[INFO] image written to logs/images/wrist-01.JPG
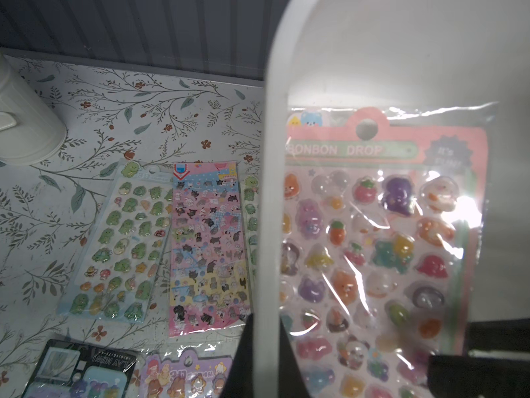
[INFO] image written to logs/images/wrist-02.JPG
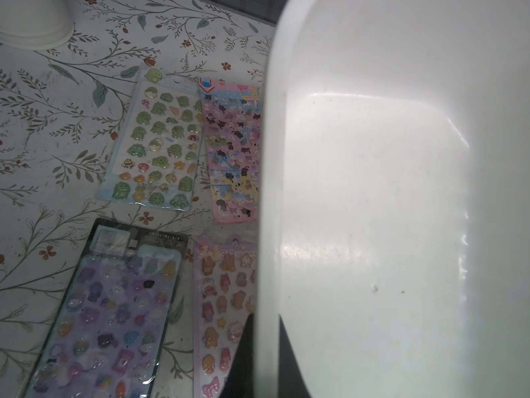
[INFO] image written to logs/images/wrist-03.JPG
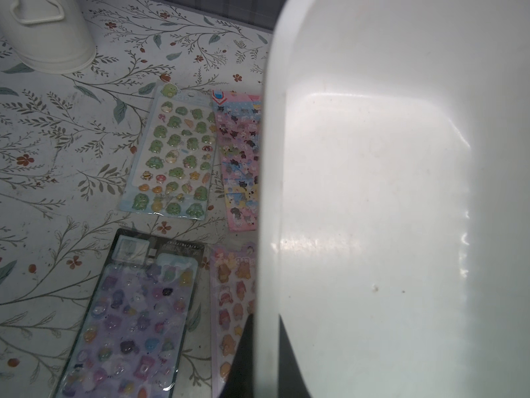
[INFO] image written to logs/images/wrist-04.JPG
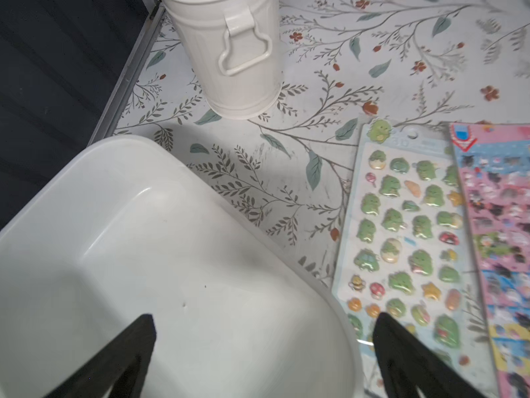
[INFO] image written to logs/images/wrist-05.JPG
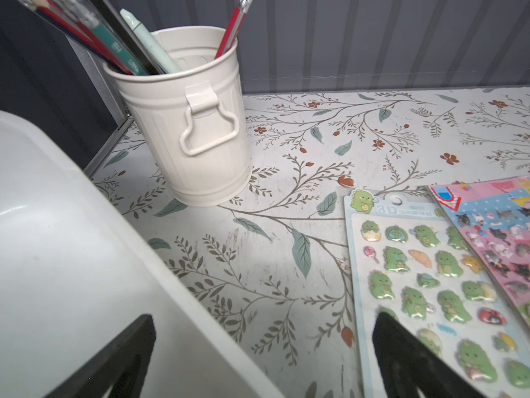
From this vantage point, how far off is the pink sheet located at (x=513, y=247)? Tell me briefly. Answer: Roughly 0.171 m.
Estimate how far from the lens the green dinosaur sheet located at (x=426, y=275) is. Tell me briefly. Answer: Around 0.162 m.
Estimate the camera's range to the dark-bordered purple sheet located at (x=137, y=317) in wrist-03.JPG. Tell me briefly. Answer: It's 0.215 m away.
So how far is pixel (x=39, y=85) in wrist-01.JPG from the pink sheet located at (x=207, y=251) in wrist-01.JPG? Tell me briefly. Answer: I get 0.399 m.
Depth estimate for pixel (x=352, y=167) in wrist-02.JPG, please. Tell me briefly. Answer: Estimated at 0.127 m.
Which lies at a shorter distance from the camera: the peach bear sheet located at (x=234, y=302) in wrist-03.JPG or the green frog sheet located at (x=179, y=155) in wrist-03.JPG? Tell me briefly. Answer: Pretty sure it's the peach bear sheet.
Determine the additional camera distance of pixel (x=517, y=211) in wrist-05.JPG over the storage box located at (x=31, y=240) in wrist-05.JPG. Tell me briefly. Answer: Roughly 0.064 m.
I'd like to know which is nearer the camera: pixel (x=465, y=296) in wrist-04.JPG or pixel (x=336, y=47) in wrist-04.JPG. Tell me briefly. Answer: The closer one is pixel (x=465, y=296) in wrist-04.JPG.
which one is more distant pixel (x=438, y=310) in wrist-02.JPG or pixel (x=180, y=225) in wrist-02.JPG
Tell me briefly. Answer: Pixel (x=180, y=225) in wrist-02.JPG lies farther out.
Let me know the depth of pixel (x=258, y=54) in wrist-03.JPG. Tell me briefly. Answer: It's roughly 0.424 m from the lens.
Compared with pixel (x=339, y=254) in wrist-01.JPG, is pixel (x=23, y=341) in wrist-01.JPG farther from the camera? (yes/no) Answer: Yes.
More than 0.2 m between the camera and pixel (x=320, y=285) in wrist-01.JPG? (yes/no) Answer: No.
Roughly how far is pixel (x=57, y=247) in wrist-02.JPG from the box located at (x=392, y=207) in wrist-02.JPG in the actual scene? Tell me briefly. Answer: They're about 0.287 m apart.
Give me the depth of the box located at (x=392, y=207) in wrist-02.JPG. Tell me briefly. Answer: Depth: 0.132 m.
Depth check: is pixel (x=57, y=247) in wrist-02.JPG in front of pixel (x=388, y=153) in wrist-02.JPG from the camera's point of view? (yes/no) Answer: No.
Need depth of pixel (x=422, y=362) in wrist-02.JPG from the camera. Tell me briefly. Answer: I'd say 0.136 m.
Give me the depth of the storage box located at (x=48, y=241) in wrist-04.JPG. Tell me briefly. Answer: It's roughly 0.186 m from the lens.
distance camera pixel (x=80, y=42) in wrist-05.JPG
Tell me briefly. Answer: Approximately 0.127 m.
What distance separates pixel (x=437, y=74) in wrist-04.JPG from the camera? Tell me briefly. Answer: Its depth is about 0.237 m.
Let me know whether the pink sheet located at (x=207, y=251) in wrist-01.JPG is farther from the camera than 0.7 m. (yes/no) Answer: No.
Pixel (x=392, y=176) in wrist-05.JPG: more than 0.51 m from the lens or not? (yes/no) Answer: No.
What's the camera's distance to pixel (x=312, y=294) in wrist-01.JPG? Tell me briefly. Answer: Approximately 0.124 m.
